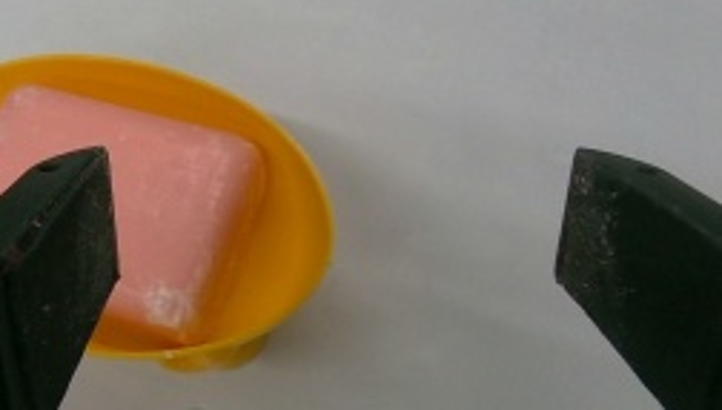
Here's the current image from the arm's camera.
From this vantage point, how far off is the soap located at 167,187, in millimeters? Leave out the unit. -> 149
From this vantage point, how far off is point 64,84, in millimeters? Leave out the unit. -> 169
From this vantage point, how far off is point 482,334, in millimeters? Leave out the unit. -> 189
